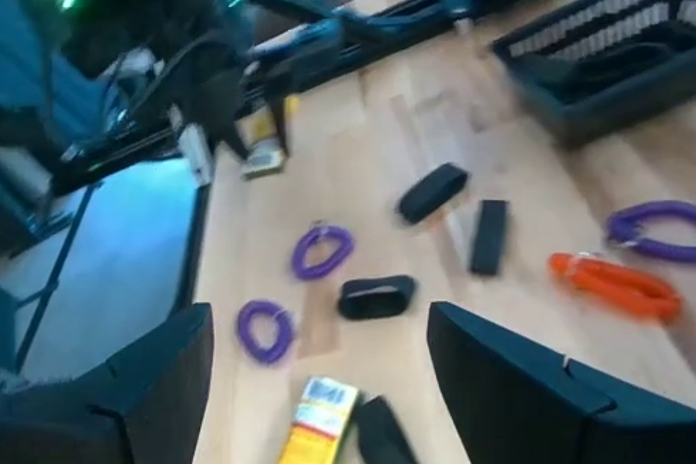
- Which vertical rule-of-thirds line is the purple coil at (625, 220) nearer to: right or left?
- Right
- If I crop the image to keep only what lies right of the gripper, will the orange coil at (628, 288) still be in the crop?
- Yes
- If the purple coil at (625, 220) were pushed sideways toward the image's middle, would it go right or left?
- Left
